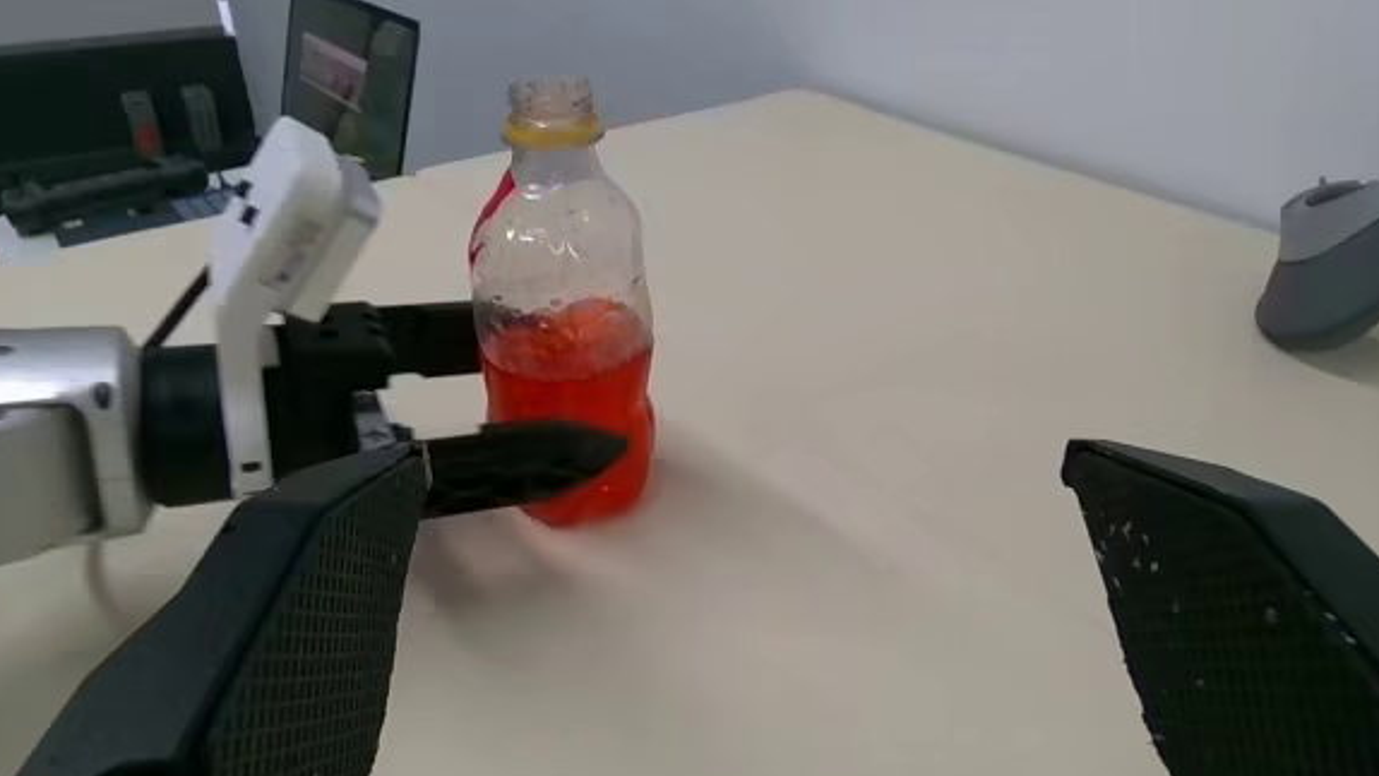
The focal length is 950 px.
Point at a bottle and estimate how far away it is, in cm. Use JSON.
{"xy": [556, 251], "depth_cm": 29.1}
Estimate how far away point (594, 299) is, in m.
0.300
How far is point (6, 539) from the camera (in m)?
0.249
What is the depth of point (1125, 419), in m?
0.399
